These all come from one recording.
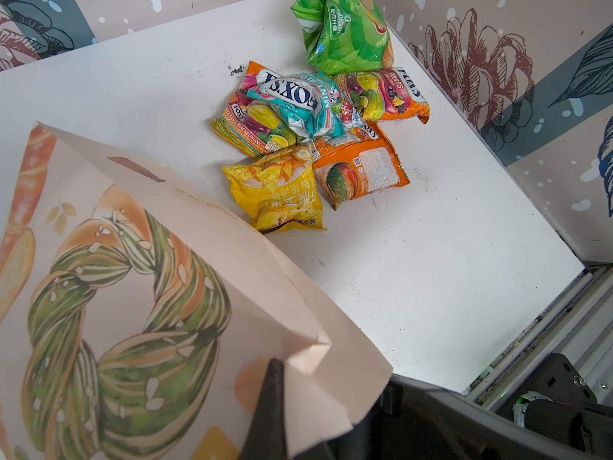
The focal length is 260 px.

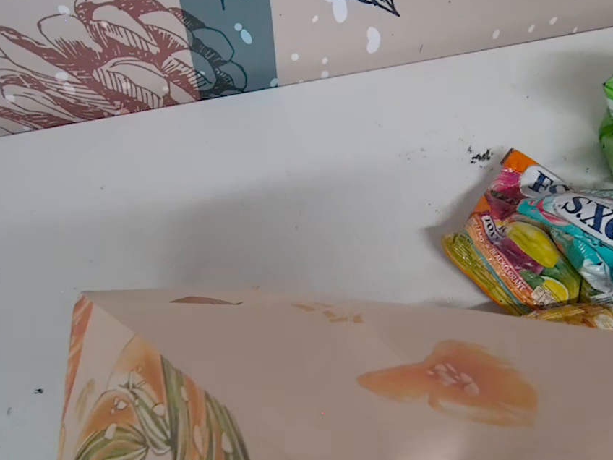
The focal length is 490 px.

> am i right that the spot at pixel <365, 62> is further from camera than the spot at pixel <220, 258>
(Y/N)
Y
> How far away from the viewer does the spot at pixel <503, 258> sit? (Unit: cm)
41.8 centimeters
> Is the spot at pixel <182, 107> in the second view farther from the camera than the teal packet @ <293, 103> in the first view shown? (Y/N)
Y
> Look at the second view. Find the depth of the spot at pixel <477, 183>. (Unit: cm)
50.6 centimeters
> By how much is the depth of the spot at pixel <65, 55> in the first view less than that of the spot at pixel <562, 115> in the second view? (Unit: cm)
18.8 centimeters
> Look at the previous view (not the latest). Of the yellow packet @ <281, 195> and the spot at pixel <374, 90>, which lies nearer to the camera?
the yellow packet @ <281, 195>
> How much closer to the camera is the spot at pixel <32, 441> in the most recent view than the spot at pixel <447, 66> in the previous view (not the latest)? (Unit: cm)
19.0 centimeters
